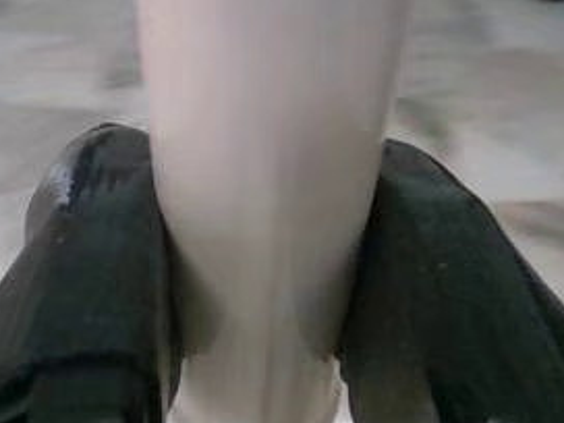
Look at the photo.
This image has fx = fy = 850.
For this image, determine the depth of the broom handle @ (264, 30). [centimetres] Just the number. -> 6.1
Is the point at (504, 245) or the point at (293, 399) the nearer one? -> point at (504, 245)
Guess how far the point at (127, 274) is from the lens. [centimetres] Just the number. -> 7.2
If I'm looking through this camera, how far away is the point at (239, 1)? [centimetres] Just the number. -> 6.0
